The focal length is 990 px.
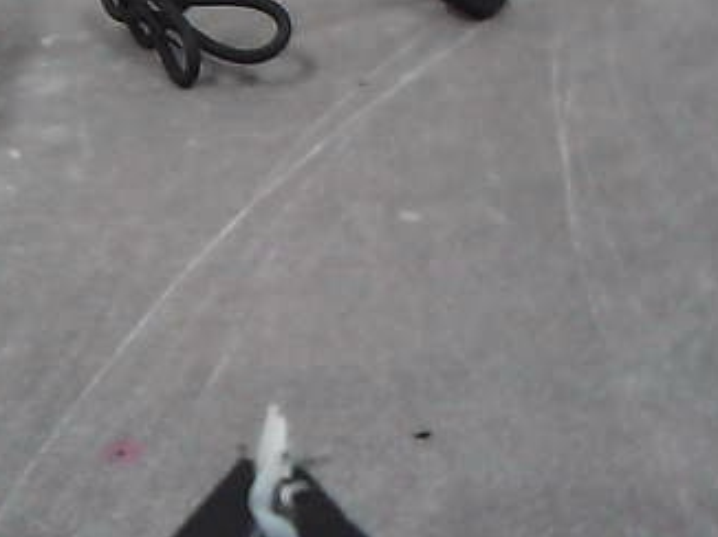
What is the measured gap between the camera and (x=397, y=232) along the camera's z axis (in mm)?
378

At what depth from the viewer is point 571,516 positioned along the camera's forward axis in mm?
264

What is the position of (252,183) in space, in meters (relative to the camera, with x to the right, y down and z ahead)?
(-0.045, -0.035, 0.412)

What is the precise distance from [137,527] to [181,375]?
2.43 inches

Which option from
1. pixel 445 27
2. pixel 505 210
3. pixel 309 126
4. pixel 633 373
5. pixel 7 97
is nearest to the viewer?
pixel 633 373

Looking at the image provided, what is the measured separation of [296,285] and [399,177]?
0.082 m

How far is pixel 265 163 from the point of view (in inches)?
16.70

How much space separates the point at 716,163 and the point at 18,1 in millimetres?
417

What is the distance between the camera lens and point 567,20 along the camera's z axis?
53.3 cm

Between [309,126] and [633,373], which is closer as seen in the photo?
[633,373]

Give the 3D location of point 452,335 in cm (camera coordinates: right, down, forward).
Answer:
(3.0, 2.2, 32.6)

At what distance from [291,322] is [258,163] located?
11.1 cm

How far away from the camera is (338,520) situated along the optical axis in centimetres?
10.9

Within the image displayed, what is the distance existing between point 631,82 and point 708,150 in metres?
0.069

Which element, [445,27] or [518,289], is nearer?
[518,289]

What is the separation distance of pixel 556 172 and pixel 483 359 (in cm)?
12.0

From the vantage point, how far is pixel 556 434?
28.9 cm

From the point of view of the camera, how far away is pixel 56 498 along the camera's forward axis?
273 millimetres

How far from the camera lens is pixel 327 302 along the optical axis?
0.343m

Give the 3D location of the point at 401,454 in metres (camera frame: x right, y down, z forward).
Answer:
(0.012, 0.053, 0.284)

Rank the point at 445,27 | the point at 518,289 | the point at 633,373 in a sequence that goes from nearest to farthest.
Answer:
1. the point at 633,373
2. the point at 518,289
3. the point at 445,27

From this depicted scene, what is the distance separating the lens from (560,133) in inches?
17.07
